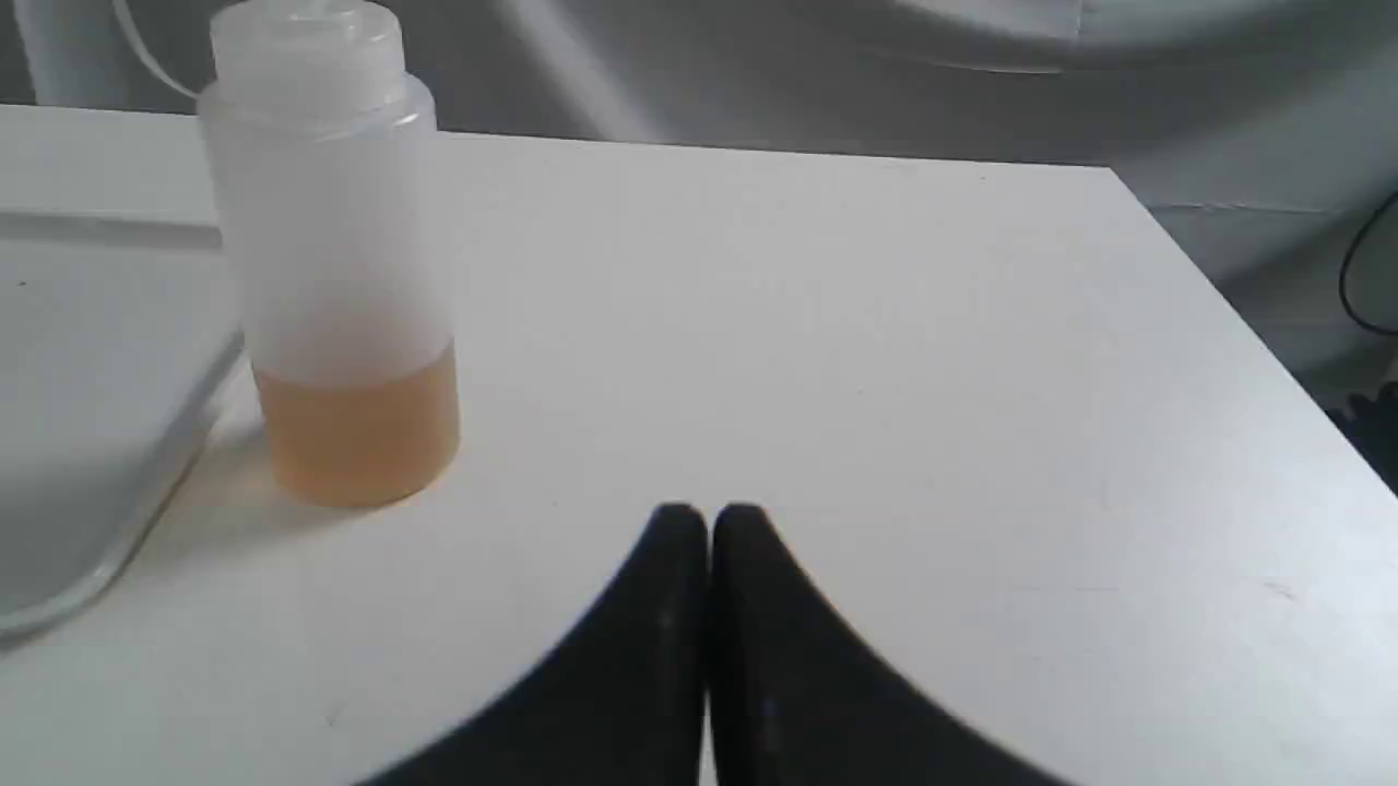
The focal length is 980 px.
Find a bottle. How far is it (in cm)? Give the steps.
Pixel: (318, 112)
Endpoints: (233, 267), (426, 231)
Apparent size = √((426 - 233)² + (267 - 231)²) = 196 px
Physical size ≈ 6.3 cm
Depth = focal length · physical size / apparent size = 980 · 6.3 / 196 = 31.5 cm
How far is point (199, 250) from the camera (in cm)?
50.1
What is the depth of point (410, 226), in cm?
33.1
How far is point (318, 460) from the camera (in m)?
0.366
